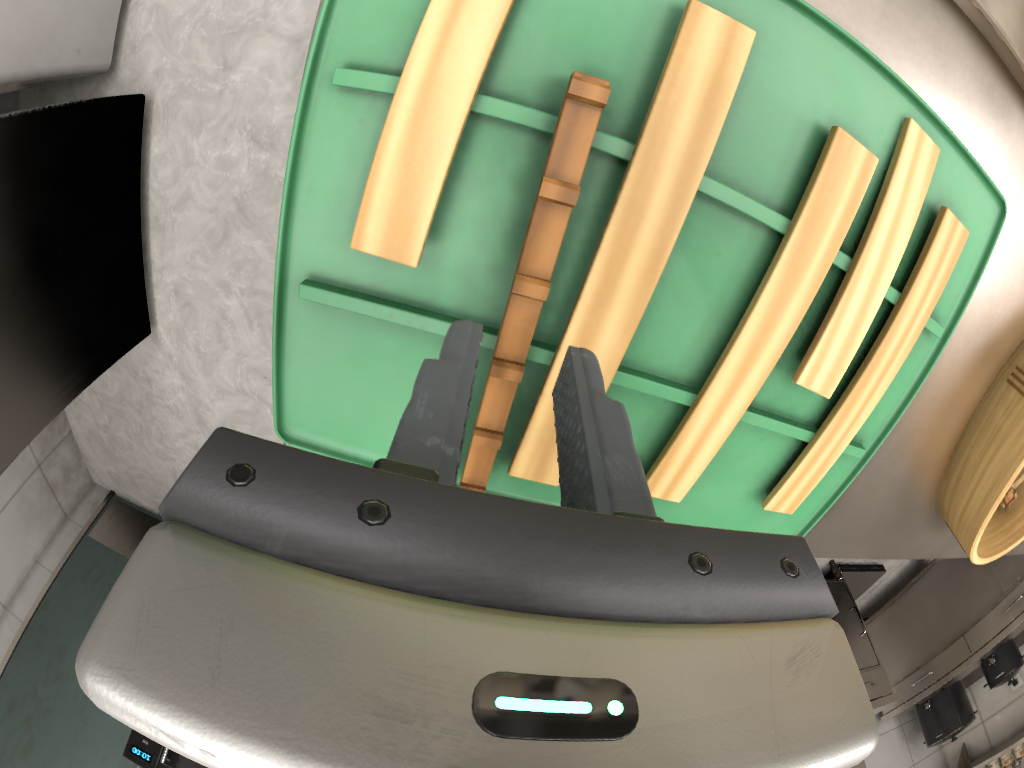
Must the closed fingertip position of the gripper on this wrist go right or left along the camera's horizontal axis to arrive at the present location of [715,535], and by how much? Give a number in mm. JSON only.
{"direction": "right", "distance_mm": 33}

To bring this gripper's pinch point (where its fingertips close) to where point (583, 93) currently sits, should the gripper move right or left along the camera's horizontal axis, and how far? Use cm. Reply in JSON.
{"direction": "right", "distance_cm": 2.2}

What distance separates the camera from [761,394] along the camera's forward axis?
22.6 cm

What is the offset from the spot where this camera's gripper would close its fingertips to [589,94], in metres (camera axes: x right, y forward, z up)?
(0.025, -0.020, 0.093)

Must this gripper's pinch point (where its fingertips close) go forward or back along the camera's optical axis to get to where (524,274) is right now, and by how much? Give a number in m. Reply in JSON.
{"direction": "forward", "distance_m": 0.022}

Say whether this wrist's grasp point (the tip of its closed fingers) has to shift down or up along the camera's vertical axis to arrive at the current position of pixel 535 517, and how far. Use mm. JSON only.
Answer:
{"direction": "down", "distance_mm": 28}

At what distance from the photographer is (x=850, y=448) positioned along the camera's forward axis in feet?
0.779

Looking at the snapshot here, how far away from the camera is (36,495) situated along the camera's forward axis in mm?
1142

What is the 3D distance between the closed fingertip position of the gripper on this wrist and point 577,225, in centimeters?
7.2

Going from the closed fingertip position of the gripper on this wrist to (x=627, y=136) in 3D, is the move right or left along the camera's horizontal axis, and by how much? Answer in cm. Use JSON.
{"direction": "right", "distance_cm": 4.5}

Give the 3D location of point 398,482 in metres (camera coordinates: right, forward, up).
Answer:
(-0.017, 0.064, -0.015)

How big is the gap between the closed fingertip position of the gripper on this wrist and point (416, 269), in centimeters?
7.6

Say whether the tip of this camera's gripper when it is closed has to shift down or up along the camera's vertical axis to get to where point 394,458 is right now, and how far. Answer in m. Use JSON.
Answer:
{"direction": "down", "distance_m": 0.023}

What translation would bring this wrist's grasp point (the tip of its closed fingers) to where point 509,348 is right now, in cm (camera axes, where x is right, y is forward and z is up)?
(-0.4, 4.1, 0.7)

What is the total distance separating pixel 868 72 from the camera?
127mm

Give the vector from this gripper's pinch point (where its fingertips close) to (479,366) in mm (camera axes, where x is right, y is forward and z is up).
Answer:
(-19, 70, 0)

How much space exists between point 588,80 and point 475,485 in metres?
0.200

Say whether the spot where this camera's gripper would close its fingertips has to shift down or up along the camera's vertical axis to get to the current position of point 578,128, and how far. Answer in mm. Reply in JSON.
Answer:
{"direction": "up", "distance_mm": 84}
